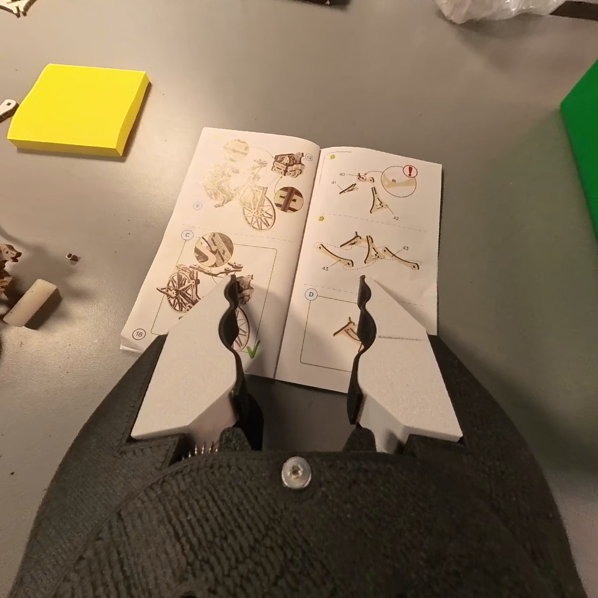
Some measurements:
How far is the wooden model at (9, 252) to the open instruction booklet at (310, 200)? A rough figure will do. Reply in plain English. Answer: Straight line: 175 mm.
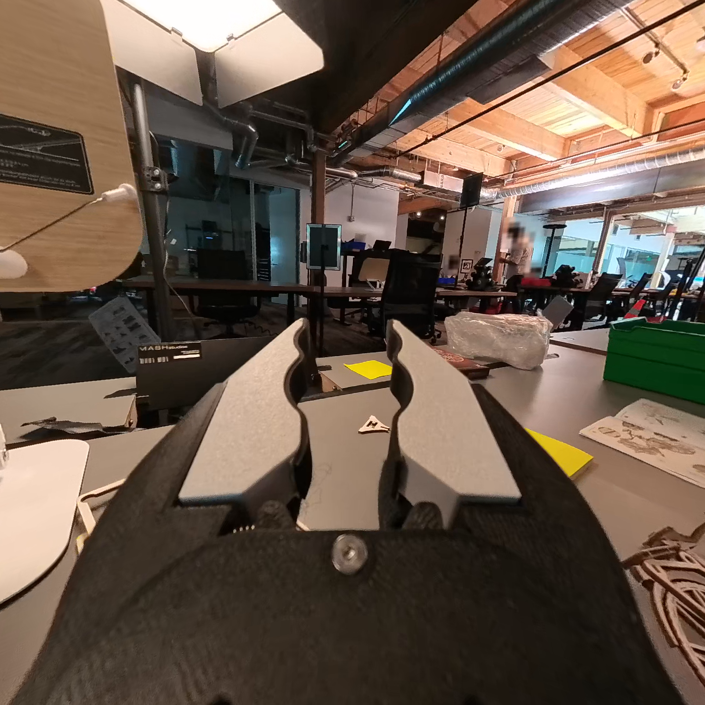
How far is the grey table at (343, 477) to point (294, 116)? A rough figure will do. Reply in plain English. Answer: Straight line: 5686 mm.
